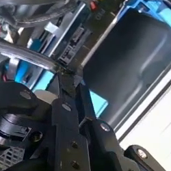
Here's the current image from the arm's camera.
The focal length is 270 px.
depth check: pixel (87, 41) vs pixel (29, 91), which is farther Pixel (87, 41) is deeper.
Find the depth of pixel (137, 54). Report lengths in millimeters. Roughly 240 mm from the viewpoint.
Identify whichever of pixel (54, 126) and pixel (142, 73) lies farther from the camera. Pixel (142, 73) is further away.
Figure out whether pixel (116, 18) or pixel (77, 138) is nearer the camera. Pixel (77, 138) is closer.
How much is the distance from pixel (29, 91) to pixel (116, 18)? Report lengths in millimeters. I get 91 mm.
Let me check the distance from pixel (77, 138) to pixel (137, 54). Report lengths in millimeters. Roughly 157 mm in a straight line.
